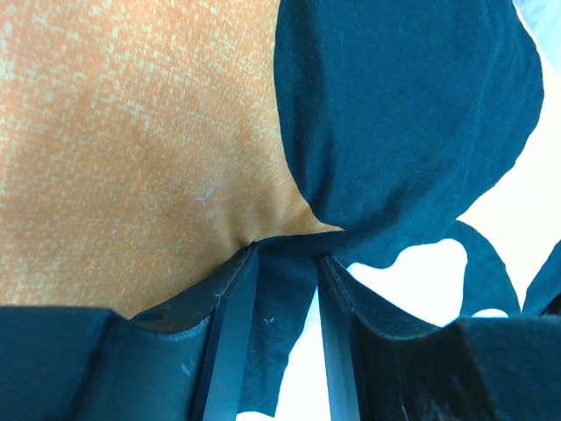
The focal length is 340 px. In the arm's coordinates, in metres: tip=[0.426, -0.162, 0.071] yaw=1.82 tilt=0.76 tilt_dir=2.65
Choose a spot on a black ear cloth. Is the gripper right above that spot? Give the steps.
Black ear cloth: at (412, 123)
Going straight down, the gripper lands at: (284, 256)
Gap right in the picture ~ 0.049 m
Gap up in the picture ~ 0.057 m
Picture right, in the arm's axes = (cos(yaw), sin(yaw)) = (cos(1.82), sin(1.82)) = (-0.247, 0.969)
Picture up, in the arm's axes = (-sin(yaw), cos(yaw)) = (-0.969, -0.247)
Move = gap right * picture right + gap up * picture up = 0.049 * (-0.247, 0.969) + 0.057 * (-0.969, -0.247) = (-0.067, 0.033) m
Target = tip + move = (0.426, -0.162) + (-0.067, 0.033) = (0.359, -0.129) m
Length of the move = sqrt((-0.067)**2 + 0.033**2) = 0.075 m
Lined up (within 0.02 m)? 0.075 >= 0.02, so no
